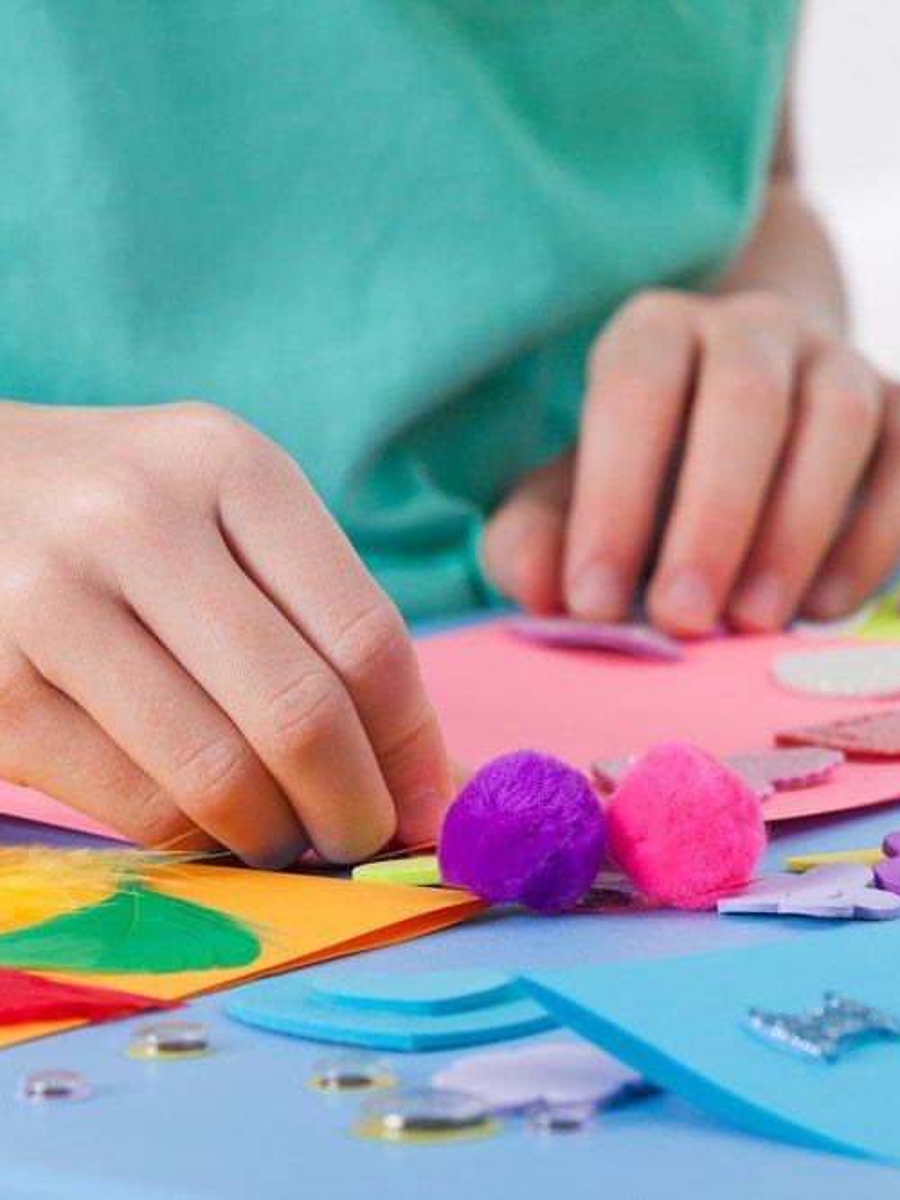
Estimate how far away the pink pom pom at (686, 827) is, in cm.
60.9
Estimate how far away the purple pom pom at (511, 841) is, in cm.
60.6
